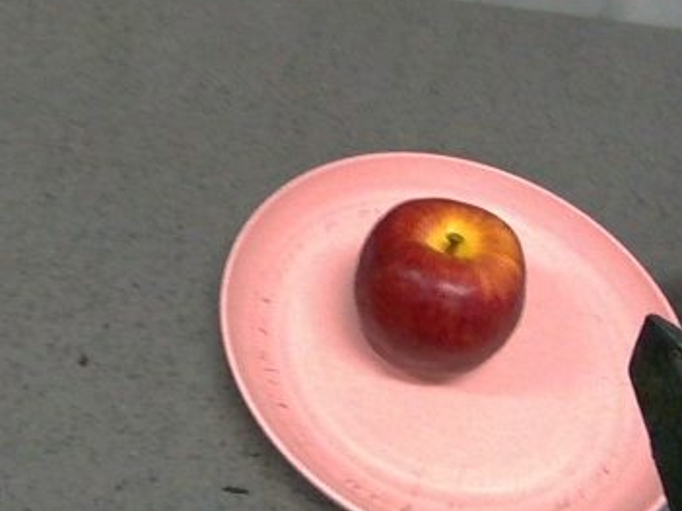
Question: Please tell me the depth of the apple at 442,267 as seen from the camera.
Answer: That's 33 centimetres.

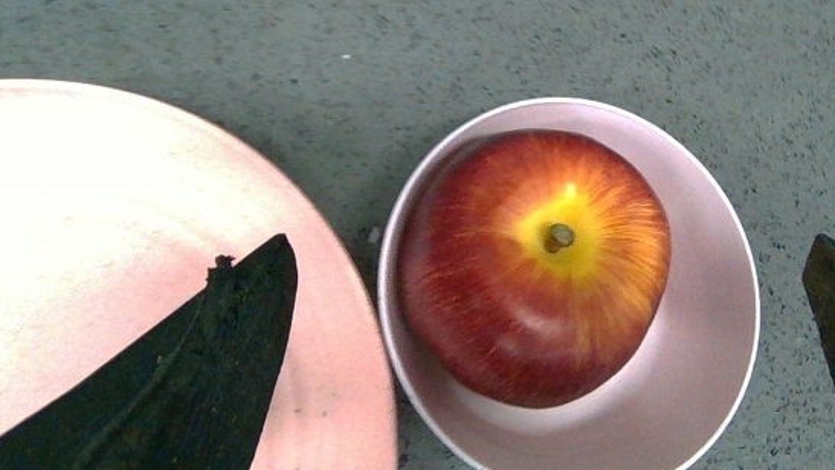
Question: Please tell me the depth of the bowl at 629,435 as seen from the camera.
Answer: That's 19 centimetres.

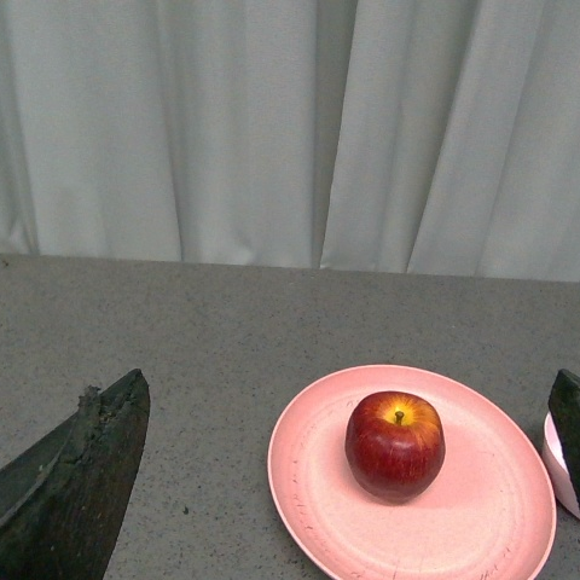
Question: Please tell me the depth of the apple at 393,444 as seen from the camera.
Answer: That's 35 centimetres.

